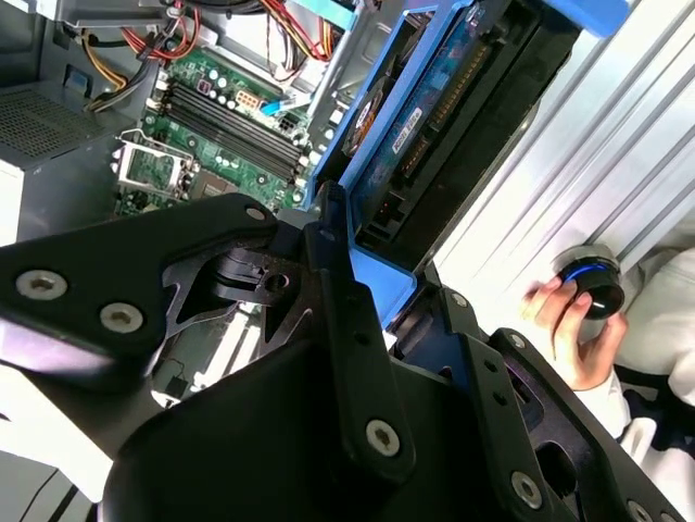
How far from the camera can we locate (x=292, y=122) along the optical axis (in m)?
0.394

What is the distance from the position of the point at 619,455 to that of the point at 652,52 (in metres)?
0.399

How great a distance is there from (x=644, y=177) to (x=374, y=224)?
0.395 m

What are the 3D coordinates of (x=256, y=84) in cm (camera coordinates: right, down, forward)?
(-8.1, -15.9, 39.0)

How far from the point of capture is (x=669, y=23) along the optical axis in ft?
1.141

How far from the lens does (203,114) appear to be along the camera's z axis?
400 millimetres

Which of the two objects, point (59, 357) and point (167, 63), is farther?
point (167, 63)

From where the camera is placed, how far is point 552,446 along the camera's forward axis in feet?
0.329

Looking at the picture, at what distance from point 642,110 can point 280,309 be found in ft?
1.367

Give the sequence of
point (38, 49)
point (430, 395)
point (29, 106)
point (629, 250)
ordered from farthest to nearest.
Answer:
point (629, 250)
point (38, 49)
point (29, 106)
point (430, 395)

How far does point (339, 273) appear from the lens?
0.325 ft

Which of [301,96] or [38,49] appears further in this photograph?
[38,49]

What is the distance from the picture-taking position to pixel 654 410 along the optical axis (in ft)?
2.153

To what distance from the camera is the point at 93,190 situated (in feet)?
1.325

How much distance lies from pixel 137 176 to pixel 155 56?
12.9 centimetres

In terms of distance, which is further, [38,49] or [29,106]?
[38,49]

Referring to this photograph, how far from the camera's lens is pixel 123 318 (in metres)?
0.067

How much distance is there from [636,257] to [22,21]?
2.038 feet

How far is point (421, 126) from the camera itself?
0.123 m

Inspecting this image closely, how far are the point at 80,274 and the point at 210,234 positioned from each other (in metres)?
0.028

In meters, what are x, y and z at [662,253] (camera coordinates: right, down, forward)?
(0.487, -0.008, 0.653)

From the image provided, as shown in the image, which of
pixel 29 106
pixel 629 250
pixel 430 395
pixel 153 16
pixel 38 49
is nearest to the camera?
pixel 430 395

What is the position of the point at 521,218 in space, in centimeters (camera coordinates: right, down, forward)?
(18.1, -4.2, 44.2)
